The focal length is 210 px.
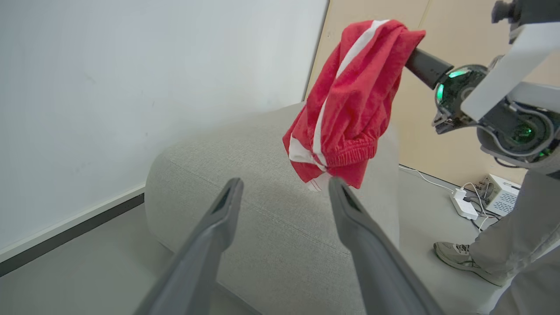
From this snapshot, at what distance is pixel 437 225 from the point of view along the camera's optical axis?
1.013 metres

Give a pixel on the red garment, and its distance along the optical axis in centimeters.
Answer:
[350, 100], 19.8 centimeters

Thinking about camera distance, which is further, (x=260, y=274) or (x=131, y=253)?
(x=131, y=253)

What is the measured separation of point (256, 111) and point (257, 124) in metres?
0.599

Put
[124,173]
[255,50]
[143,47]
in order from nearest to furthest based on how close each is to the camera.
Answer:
[143,47]
[124,173]
[255,50]

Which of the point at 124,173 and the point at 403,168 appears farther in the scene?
the point at 403,168

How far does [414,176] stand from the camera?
56.93 inches

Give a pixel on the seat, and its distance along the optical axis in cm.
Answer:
[193,161], 45.6 cm

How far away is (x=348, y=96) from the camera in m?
0.196

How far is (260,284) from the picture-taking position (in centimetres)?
40.1

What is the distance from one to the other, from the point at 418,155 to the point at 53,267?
5.955ft

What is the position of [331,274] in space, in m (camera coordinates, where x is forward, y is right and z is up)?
(0.345, 0.084, -0.176)

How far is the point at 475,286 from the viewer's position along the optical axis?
73.1cm

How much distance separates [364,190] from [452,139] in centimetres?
126.8

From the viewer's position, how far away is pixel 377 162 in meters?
0.586

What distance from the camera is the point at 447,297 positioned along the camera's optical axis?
683mm

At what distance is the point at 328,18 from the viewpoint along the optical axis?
52.28 inches

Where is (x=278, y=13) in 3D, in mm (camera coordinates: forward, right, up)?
(986, -13, 731)

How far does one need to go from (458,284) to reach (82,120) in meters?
1.269
